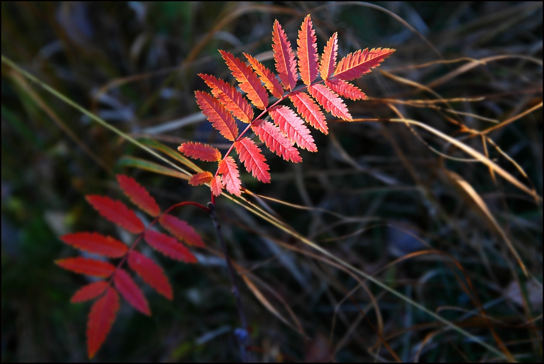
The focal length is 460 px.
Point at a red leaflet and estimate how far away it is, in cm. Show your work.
Pixel: (284, 57)
Opposite edges: (276, 19), (291, 90)
Size in the image = sqrt((291 - 276)^2 + (90 - 19)^2) = 73 px
Actual size: about 3.8 cm
Distance = focal length * actual size / size in the image = 460 * 3.8 / 73 = 23.9 cm
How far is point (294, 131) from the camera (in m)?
0.234
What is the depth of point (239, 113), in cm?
24.7
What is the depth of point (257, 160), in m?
0.236
